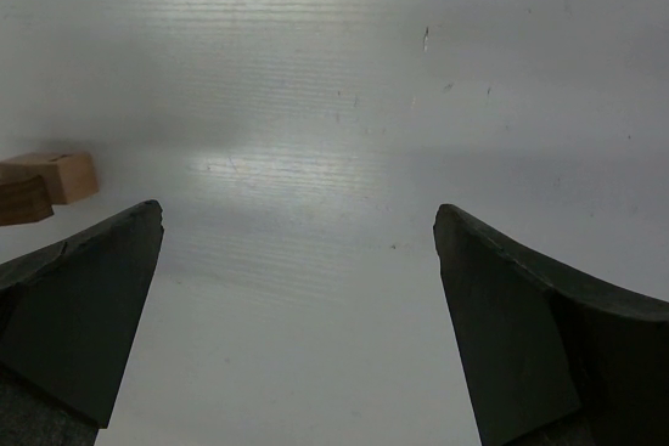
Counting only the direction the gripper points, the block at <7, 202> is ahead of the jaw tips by ten centimetres.
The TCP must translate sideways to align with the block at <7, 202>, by twenty centimetres left.
